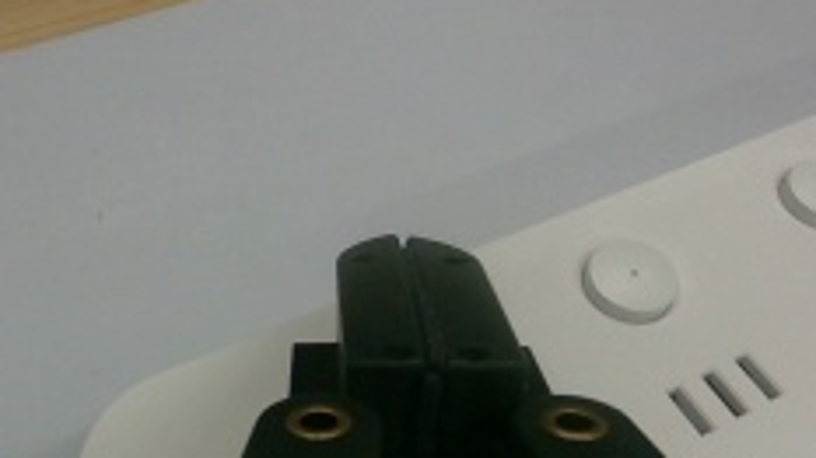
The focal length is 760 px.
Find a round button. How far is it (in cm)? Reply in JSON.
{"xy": [632, 281], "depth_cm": 12.2}
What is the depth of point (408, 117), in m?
0.190
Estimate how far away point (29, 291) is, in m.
0.159
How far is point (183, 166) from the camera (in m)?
0.180
